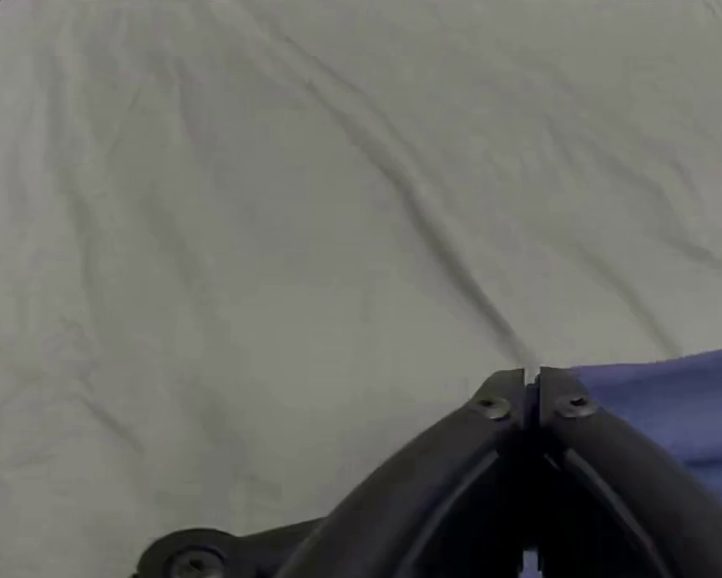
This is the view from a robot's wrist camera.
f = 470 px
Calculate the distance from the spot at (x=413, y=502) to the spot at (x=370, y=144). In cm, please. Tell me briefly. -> approx 25 cm
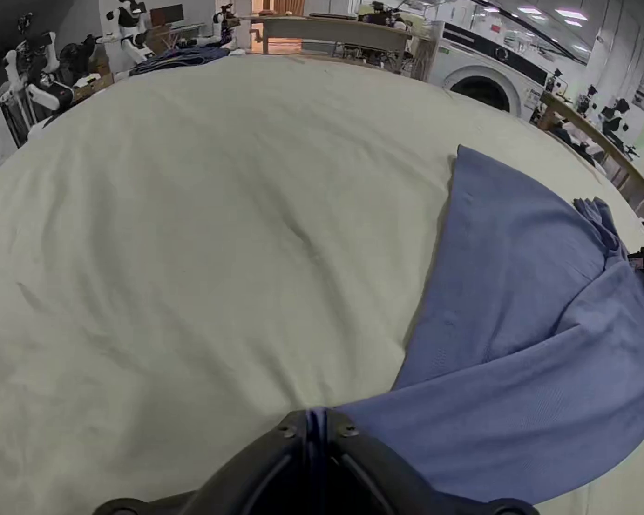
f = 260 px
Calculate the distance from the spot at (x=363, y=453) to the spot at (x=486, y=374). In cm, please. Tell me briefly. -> approx 11 cm
